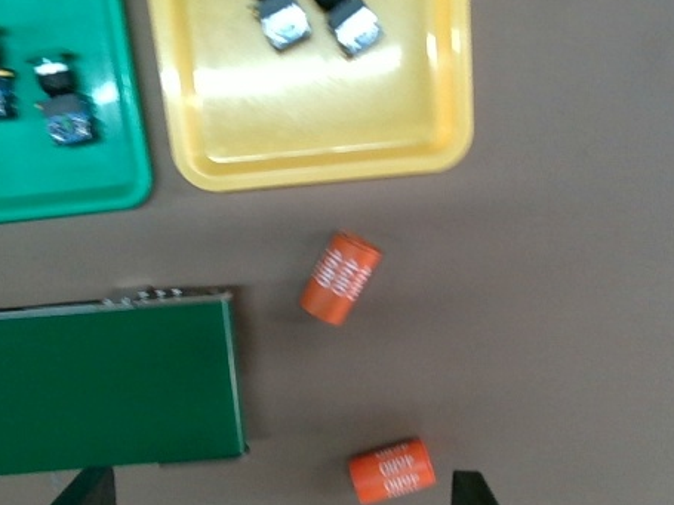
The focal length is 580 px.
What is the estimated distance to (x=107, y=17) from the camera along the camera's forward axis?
50.2cm

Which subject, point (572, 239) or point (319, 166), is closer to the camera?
point (319, 166)

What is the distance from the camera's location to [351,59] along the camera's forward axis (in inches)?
20.59

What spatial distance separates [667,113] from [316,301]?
0.375 metres

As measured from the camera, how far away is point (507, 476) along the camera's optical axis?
61.6 centimetres

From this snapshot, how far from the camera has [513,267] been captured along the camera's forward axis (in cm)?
56.8

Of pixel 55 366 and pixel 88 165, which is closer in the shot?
pixel 55 366

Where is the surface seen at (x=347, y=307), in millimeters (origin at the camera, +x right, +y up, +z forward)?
(10, -52, 540)

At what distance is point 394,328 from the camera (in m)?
0.575

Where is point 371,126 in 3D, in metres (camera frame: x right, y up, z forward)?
(0.031, 0.116, 0.536)

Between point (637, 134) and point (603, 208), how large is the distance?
2.94 inches

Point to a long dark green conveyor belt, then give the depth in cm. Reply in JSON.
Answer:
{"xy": [42, 393], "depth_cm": 49.4}

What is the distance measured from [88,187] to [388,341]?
12.78 inches

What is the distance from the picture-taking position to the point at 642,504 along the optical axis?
2.074 ft

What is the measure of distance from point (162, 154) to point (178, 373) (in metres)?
0.201

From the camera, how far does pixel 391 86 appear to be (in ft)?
1.738

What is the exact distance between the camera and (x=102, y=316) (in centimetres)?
48.5

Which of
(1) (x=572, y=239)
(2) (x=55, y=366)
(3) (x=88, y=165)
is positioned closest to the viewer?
(2) (x=55, y=366)
